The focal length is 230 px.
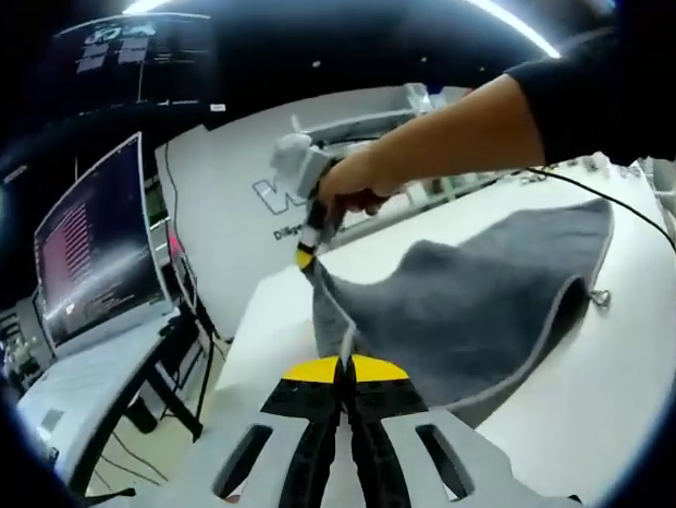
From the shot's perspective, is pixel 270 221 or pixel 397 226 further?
pixel 270 221

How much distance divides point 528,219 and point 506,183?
1030 millimetres

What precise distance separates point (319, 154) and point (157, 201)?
3.369 m

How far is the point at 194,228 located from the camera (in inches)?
87.23

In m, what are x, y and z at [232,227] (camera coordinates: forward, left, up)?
(2.430, 1.196, 0.302)

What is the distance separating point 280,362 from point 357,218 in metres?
2.297

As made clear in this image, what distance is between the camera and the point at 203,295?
2.256m

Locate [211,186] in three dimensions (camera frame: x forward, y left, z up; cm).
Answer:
(229.9, 144.6, 76.6)

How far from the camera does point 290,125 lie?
2.595m

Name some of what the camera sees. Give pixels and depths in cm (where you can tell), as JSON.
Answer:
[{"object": "white table", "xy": [619, 375]}, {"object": "grey towel", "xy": [478, 304]}, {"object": "small tag", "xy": [599, 300]}, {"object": "black cable", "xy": [609, 197]}, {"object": "monitor", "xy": [91, 255]}, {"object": "white lettered panel", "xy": [233, 228], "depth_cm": 243.3}]

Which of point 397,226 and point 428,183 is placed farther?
point 428,183

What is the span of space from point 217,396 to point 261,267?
242.7 centimetres

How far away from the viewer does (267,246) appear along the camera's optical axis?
8.487 feet

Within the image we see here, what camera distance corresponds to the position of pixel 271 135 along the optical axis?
8.302ft

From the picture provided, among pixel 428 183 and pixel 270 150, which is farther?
pixel 428 183

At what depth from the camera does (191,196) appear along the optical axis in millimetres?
2186

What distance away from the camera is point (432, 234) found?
67.3 centimetres

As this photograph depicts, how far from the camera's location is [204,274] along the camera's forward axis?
2265mm
